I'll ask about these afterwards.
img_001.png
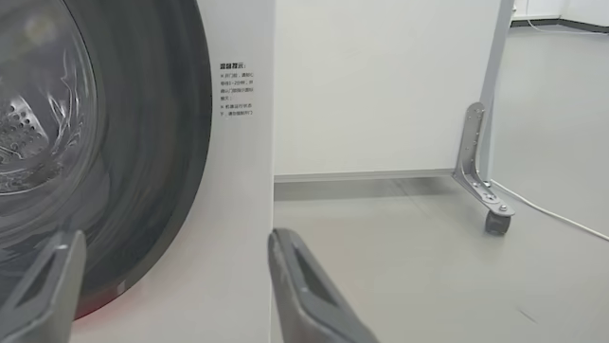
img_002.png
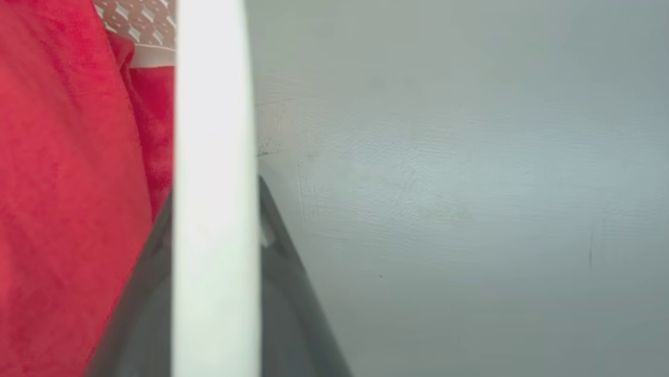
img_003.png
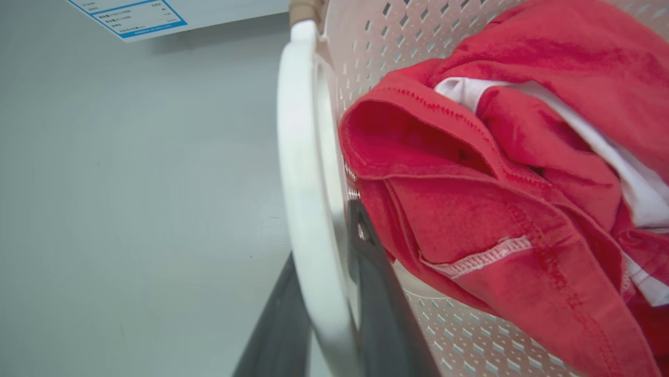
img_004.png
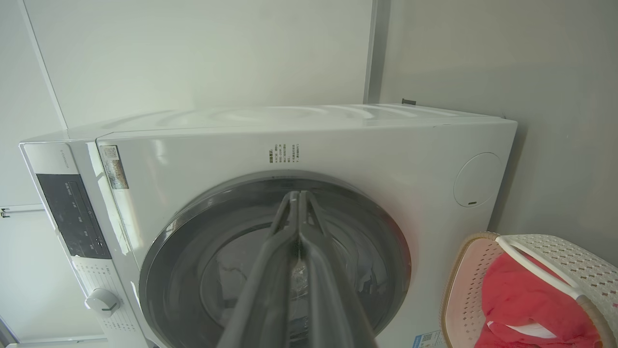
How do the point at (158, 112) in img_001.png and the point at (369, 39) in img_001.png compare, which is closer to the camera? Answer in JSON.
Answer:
{"estimate": "point at (158, 112) in img_001.png"}
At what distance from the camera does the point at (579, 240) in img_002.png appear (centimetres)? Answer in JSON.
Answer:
{"estimate_cm": 32}
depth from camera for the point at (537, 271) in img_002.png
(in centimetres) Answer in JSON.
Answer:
{"estimate_cm": 32}
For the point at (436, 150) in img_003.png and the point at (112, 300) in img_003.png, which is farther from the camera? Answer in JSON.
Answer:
{"estimate": "point at (112, 300) in img_003.png"}
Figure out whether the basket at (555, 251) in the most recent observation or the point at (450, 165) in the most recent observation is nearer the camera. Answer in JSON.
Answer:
{"estimate": "basket at (555, 251) in the most recent observation"}
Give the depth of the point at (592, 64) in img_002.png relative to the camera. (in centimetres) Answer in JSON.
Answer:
{"estimate_cm": 35}
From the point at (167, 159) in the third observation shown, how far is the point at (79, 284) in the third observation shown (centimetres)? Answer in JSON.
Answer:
{"estimate_cm": 17}
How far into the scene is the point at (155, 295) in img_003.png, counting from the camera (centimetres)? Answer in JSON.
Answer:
{"estimate_cm": 27}
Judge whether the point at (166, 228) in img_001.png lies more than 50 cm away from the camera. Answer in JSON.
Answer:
{"estimate": false}
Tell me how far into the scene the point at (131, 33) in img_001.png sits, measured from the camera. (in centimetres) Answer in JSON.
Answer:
{"estimate_cm": 37}
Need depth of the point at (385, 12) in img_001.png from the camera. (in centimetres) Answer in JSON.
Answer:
{"estimate_cm": 103}
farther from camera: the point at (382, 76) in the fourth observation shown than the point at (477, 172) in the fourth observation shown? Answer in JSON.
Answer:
{"estimate": true}
